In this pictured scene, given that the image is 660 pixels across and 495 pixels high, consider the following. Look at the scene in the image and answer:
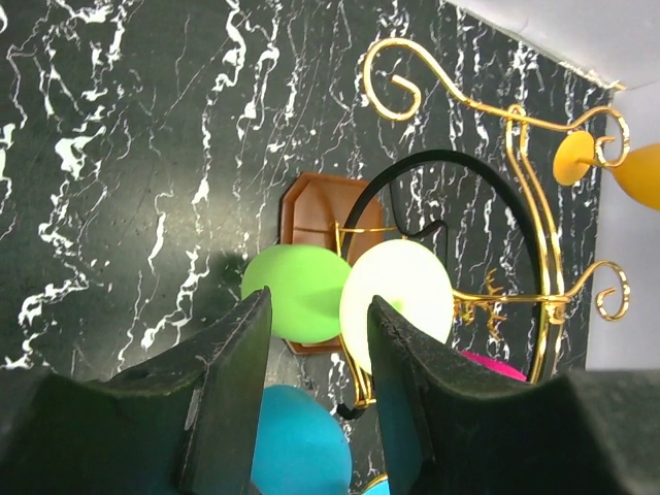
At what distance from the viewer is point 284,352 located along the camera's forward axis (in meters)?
0.47

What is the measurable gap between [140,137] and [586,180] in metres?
0.75

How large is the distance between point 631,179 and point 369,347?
19.06 inches

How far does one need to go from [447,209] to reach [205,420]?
1.845 feet

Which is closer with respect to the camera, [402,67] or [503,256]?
[402,67]

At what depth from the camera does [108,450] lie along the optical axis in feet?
0.15

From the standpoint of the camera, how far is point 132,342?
0.40 meters

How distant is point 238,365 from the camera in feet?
0.32

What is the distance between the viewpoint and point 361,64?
1.726 ft

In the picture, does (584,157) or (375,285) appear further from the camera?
(584,157)

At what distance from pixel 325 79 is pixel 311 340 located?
0.35 meters

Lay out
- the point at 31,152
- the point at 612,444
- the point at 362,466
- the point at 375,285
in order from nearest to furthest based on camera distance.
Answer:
the point at 612,444, the point at 375,285, the point at 31,152, the point at 362,466

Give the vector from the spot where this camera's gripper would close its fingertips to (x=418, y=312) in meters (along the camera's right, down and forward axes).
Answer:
(0.055, 0.016, 0.075)

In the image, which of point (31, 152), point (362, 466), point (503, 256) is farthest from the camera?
point (503, 256)

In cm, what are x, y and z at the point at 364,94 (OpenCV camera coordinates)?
(5.5, -20.4, 52.7)

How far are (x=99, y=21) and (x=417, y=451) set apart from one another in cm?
47.8

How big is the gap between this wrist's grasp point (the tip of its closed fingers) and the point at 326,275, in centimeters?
13.1

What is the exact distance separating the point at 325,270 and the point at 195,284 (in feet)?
0.67

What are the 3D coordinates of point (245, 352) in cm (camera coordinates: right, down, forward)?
(-2.0, 2.7, 10.5)

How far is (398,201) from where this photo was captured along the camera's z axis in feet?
1.76

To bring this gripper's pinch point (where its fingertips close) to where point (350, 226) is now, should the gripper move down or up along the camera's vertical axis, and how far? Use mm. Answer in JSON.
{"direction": "up", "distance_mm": 46}

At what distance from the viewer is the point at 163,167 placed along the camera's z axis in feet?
1.37

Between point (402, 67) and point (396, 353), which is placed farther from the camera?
point (402, 67)

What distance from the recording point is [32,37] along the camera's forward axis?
0.37m

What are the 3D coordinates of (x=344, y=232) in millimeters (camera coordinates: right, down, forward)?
(25, -20, 462)

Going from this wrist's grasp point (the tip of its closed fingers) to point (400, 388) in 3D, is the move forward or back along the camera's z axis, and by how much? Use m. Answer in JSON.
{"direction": "back", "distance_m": 0.065}

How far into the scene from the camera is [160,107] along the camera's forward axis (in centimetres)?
41.7
